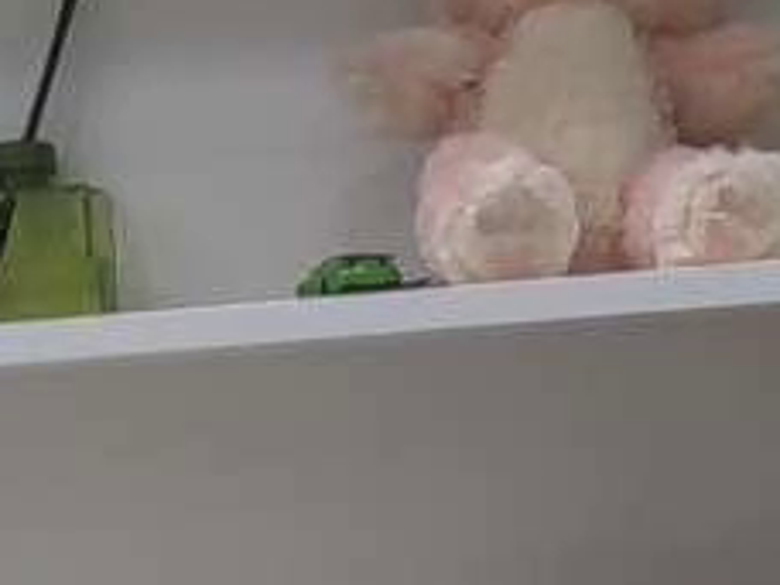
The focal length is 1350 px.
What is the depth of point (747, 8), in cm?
80.0
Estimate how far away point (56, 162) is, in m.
0.792
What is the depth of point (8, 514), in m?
0.825
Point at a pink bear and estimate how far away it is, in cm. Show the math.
Location: (586, 97)
Endpoints: (352, 64), (765, 31)
Apparent span = sqrt((765 - 352)**2 + (64 - 31)**2) = 414 px
Real span ~ 21.9 cm
Depth = focal length * real span / apparent span = 1350 * 21.9 / 414 = 71.4 cm
